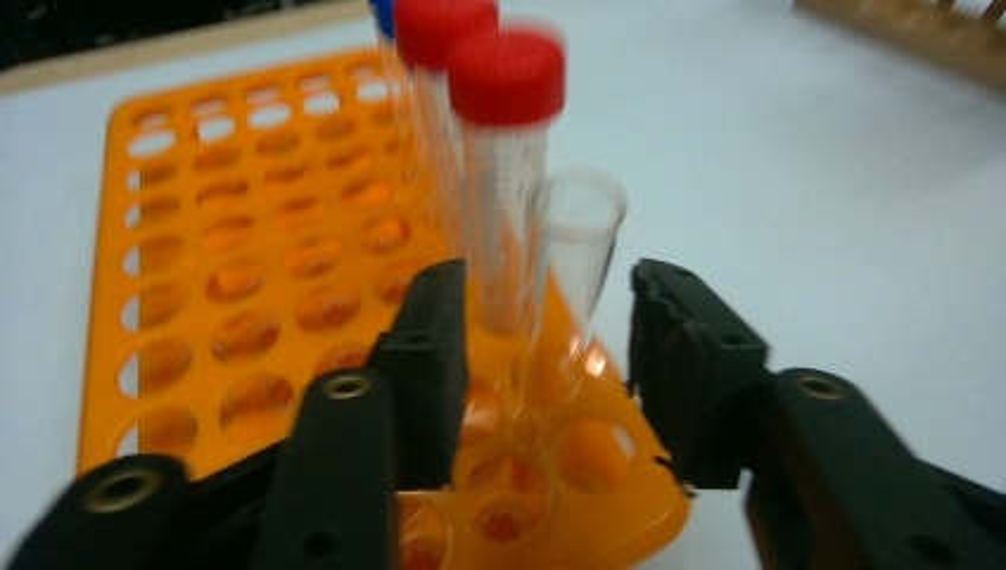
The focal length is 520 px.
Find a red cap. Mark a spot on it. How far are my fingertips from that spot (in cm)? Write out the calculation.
Where the fingertips would meet: at (547, 320), depth: about 11.4 cm
Red cap: at (508, 62), depth: about 8.3 cm
Forward = object depth - fingertip depth = 8.3 - 11.4 = -3.1 cm
Right of the fingertips: about -0.9 cm
Down from the fingertips: about -4.4 cm
Total distance = sqrt(forward^2 + right^2 + down^2) = sqrt((-3.1)^2 + (-0.9)^2 + (-4.4)^2) = 5.5 cm
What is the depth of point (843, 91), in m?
0.311
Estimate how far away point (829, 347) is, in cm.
19.1
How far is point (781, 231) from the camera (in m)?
0.232
